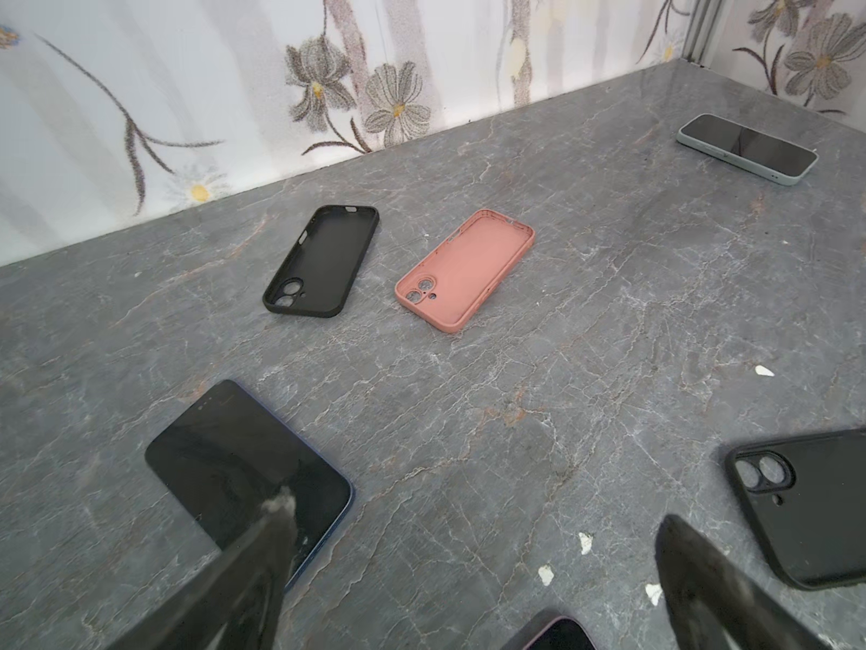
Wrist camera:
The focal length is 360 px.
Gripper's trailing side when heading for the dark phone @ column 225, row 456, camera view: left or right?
Right

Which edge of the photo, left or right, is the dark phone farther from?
Right

